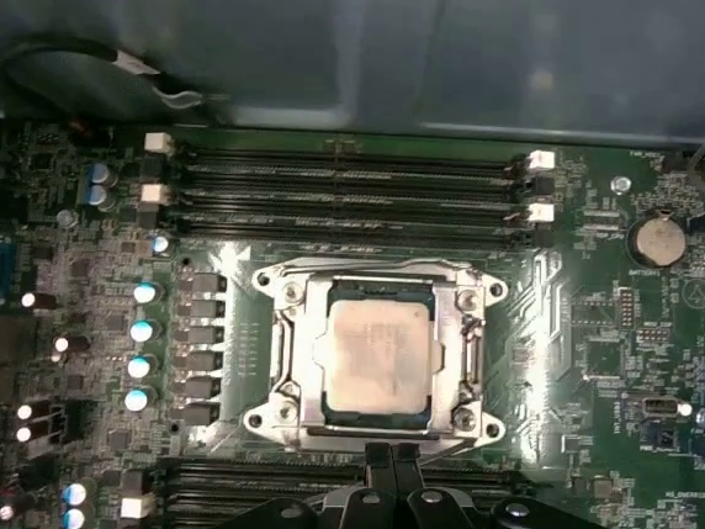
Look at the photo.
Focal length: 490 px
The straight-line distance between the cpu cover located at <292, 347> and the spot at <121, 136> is 0.11 m.
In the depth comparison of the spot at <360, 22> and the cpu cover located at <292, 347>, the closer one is the spot at <360, 22>.
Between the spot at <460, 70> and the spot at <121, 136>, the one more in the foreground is the spot at <460, 70>.
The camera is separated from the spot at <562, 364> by 0.19 m.
